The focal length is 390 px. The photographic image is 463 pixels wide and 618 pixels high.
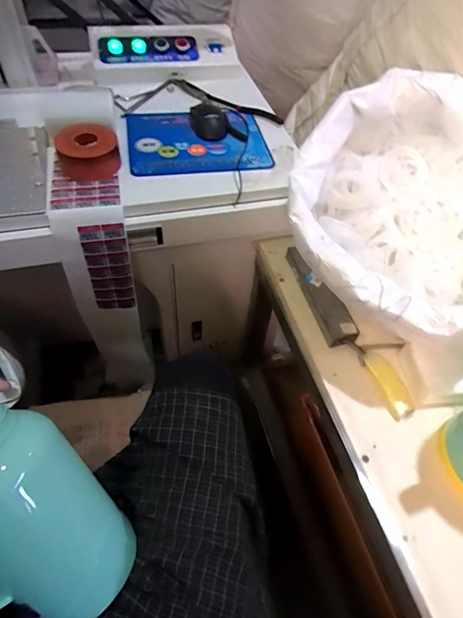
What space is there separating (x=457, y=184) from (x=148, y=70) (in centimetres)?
67.3

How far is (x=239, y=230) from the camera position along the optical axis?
712mm

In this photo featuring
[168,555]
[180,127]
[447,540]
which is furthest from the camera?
[180,127]

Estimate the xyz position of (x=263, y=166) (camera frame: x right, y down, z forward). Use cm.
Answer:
(5.6, -25.5, 69.5)

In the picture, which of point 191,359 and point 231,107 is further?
point 191,359

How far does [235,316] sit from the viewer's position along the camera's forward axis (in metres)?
0.927

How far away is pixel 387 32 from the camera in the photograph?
78.8 centimetres

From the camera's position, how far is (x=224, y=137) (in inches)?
28.57

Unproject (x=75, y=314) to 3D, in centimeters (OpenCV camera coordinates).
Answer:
(-43.5, 1.5, 108.4)

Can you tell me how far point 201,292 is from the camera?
838 millimetres

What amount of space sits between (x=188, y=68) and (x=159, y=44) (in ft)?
0.239

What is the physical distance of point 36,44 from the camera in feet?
2.798

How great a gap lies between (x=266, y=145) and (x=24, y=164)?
0.429 meters

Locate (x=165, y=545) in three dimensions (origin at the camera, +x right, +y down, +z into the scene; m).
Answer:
(-0.071, 0.256, 0.420)

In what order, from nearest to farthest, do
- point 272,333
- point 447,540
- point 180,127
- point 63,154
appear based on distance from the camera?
point 447,540 < point 63,154 < point 180,127 < point 272,333

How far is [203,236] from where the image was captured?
0.693 meters

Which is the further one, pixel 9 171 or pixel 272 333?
pixel 272 333

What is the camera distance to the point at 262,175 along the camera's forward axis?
680 mm

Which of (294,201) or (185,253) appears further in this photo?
(185,253)

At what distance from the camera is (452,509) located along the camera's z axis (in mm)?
484

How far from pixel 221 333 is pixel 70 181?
48.6cm

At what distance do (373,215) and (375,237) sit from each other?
0.114 feet

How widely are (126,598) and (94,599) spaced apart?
33 millimetres
